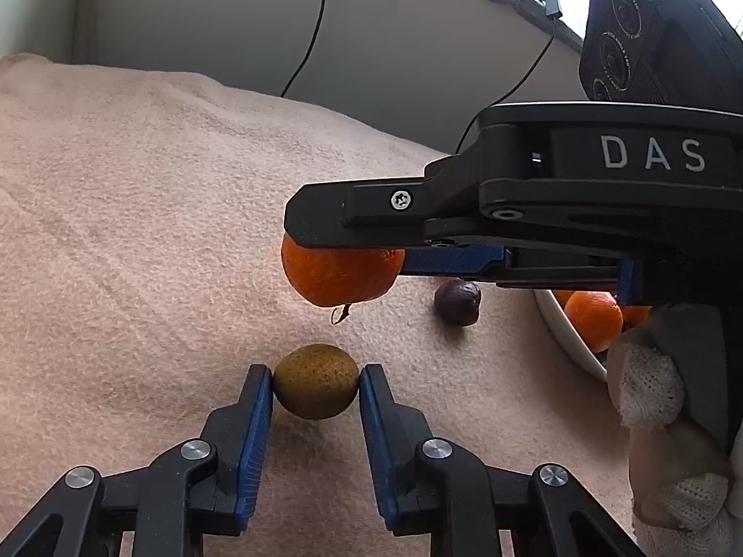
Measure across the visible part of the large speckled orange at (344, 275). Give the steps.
Actual size ≈ 3.6 cm
Edges: (283, 267), (393, 282)
Size in the image = sqrt((393 - 283)^2 + (282 - 267)^2) = 111 px
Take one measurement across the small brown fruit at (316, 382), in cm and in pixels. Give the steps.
Actual size ≈ 2.3 cm
Edges: (316, 344), (316, 419)
Size in the image = 419 - 344 = 75 px
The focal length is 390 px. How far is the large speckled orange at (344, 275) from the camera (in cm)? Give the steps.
Distance from the camera = focal length * actual size / size in the image = 390 * 3.6 / 111 = 12.6 cm
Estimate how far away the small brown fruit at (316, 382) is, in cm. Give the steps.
Distance from the camera = focal length * actual size / size in the image = 390 * 2.3 / 75 = 12.0 cm
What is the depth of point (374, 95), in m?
0.412
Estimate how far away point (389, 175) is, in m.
0.257
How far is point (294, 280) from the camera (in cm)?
12.3
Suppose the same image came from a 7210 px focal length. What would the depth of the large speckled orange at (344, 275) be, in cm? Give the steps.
Distance from the camera = focal length * actual size / size in the image = 7210 * 3.6 / 111 = 233.8 cm
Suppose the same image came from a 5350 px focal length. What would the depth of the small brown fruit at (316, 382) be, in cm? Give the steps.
Distance from the camera = focal length * actual size / size in the image = 5350 * 2.3 / 75 = 164.1 cm
